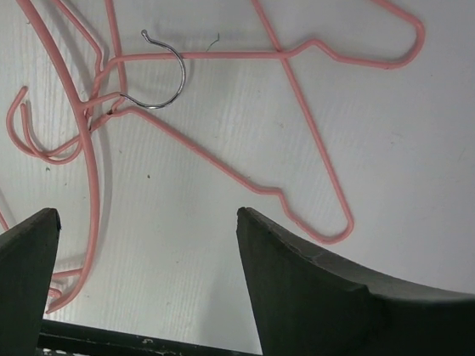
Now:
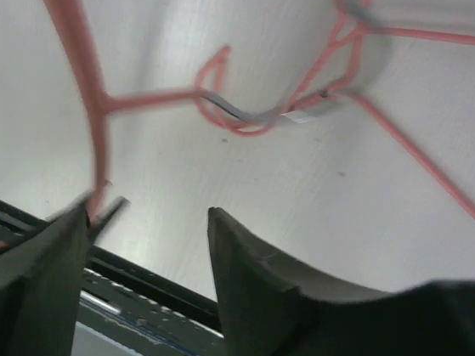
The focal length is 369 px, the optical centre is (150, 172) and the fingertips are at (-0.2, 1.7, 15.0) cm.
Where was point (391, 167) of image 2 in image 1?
[181, 162]
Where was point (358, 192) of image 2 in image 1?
[166, 188]
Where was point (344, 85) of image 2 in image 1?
[122, 103]
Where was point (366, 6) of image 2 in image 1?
[115, 40]
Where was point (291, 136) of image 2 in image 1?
[98, 154]
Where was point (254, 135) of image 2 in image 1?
[69, 160]
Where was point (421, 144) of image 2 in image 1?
[193, 138]
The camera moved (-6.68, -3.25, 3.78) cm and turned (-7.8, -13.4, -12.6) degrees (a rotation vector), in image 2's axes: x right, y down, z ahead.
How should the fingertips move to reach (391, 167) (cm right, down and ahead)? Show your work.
Same point in image 1: (181, 162)
Lens distortion: small
With the camera's turn undone = (181, 162) rotated by (7.8, 13.4, 12.6) degrees = (279, 127)
Shift in x = 279 - 391 = -112 px
Pixels from centre = 279 - 150 = 129 px
Depth = (focal length × move right - pixels from centre × move ahead) / shift = (369 × (-6.68) - 129 × 3.78) / (-112) = (-2464.92 - 487.62) / (-112) = -2952.54 / (-112) = 26.4 cm
Right of the camera ≈ 17.5 cm
Down from the camera ≈ -0.4 cm
From the fingertips = (right, down, depth) - fingertips = (17.5, -0.4, 26.4) - (-0.2, 1.7, 15.0) = (17.7, -2.1, 11.4) cm
Is that point where the fingertips would close? no
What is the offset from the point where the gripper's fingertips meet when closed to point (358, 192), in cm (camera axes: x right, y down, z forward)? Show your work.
Same point in image 1: (166, 188)
Lens distortion: small
With the camera's turn undone = (166, 188) rotated by (7.8, 13.4, 12.6) degrees = (256, 151)
Shift in x = 256 - 358 = -102 px
Pixels from centre = 256 - 150 = 106 px
Depth = (focal length × move right - pixels from centre × move ahead) / shift = (369 × (-6.68) - 106 × 3.78) / (-102) = (-2464.92 - 400.68) / (-102) = -2865.6 / (-102) = 28.1 cm
Right of the camera = (x - centre x) × depth / focal length = (358 - 150) × 28.1 / 369 = 15.8 cm
Down from the camera = (y - centre y) × depth / focal length = (192 - 172) × 28.1 / 369 = 1.5 cm
From the fingertips = (right, down, depth) - fingertips = (15.8, 1.5, 28.1) - (-0.2, 1.7, 15.0) = (16.0, -0.2, 13.1) cm
Is that point where the fingertips would close? no
